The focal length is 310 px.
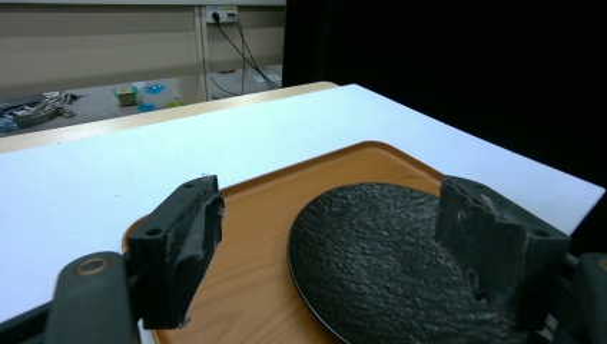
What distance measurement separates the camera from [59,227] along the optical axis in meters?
0.315

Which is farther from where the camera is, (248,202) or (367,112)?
(367,112)

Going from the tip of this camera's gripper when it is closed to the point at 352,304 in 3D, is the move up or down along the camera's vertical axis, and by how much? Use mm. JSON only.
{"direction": "down", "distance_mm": 102}

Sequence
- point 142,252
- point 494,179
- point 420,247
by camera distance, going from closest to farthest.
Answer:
point 142,252
point 420,247
point 494,179

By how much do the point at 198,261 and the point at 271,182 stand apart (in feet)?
1.080

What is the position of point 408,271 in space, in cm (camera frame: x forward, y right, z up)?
(29.4, 9.9, -9.4)

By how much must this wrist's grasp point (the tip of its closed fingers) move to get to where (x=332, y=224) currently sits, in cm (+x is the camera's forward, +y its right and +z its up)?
(21.9, 2.1, -4.8)

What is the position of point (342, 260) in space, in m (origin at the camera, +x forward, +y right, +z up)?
(0.298, 0.037, -0.084)

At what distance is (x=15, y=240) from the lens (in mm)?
296

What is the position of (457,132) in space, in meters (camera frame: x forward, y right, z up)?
(0.608, 0.301, 0.078)

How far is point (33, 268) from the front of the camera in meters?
0.272

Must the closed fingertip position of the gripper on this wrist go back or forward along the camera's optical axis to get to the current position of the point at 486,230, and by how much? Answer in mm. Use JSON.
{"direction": "back", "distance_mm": 36}

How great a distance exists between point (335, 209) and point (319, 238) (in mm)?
47

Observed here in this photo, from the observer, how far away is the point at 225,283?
0.905 ft

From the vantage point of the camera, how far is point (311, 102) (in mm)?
666

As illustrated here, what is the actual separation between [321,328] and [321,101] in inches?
20.38

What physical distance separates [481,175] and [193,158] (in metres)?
0.431

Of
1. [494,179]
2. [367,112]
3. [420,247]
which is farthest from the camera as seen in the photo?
[367,112]

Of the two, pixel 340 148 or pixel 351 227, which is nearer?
pixel 351 227

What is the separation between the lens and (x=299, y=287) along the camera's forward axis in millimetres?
262

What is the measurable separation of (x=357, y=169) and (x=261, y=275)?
0.750ft

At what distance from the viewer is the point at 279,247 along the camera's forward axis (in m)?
0.317

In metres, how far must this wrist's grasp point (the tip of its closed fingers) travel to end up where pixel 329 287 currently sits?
0.181

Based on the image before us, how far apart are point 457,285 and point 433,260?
0.032 meters

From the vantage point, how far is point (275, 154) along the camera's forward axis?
0.474m

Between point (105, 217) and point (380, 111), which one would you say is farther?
point (380, 111)

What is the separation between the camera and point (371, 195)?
0.372m
